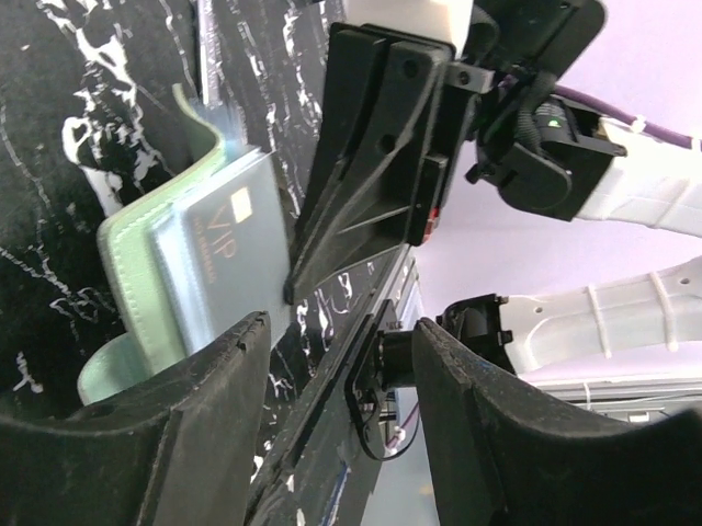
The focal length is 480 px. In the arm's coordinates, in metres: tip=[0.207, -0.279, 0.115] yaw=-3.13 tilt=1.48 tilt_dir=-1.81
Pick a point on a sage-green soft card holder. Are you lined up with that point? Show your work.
Sage-green soft card holder: at (124, 235)
Spot straight below the gripper: (79, 353)
Gap right in the image ≈ -0.054 m (measured parallel to the ground, though from here the point appears right of the landing spot)
Gap up in the image ≈ 0.012 m
Image right, in the arm's axes = (cos(yaw), sin(yaw)) = (cos(-3.13), sin(-3.13)) = (-1.000, -0.012)
Image up, in the arm's axes = (-sin(yaw), cos(yaw)) = (0.012, -1.000)
Move = gap right × image right + gap up × image up = -0.054 × (-1.000, -0.012) + 0.012 × (0.012, -1.000) = (0.054, -0.011) m
Goal = tip + move = (0.207, -0.279) + (0.054, -0.011) = (0.261, -0.290) m
Length of the move = √(0.054² + (-0.011)²) = 0.055 m
Lined up (within 0.02 m)? 0.055 ≥ 0.02, so no
